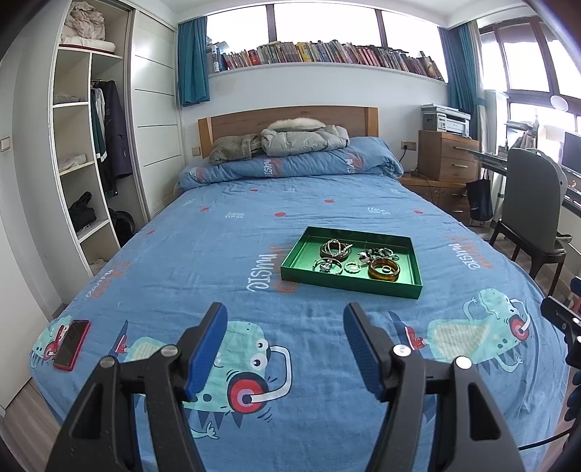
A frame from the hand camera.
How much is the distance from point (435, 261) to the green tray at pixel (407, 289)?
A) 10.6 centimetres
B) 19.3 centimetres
B) 19.3 centimetres
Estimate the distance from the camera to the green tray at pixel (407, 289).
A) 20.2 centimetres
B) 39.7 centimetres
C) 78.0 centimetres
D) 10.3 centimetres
B) 39.7 centimetres
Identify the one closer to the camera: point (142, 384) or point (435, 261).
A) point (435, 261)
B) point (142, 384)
B) point (142, 384)
